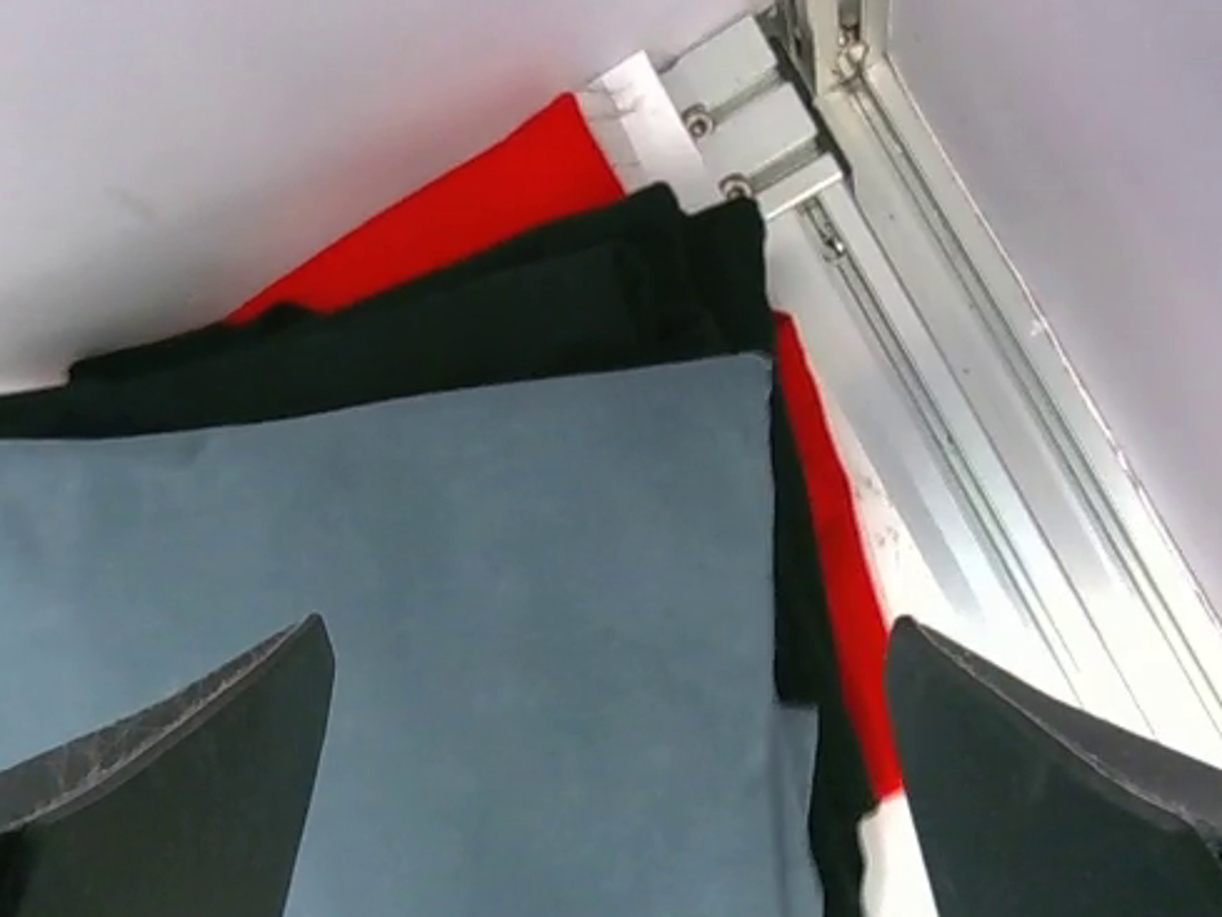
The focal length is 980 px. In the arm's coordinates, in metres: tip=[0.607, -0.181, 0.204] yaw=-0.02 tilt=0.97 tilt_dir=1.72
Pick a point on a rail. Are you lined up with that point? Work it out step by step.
Rail: pixel (948, 336)
Where the gripper would land if lowered vertically: (706, 626)
Gap right in the image ≈ 0.069 m
Gap up in the image ≈ 0.091 m
Image right, in the arm's axes = (cos(yaw), sin(yaw)) = (cos(-0.02), sin(-0.02)) = (1.000, -0.020)
Image up, in the arm's axes = (-sin(yaw), cos(yaw)) = (0.020, 1.000)
Move = gap right × image right + gap up × image up = 0.069 × (1.000, -0.020) + 0.091 × (0.020, 1.000) = (0.071, 0.090) m
New position = tip + move = (0.607, -0.181) + (0.071, 0.090) = (0.678, -0.091) m
Distance to move = √(0.071² + 0.090²) = 0.115 m
Lined up (within 0.02 m)? 0.115 ≥ 0.02, so no
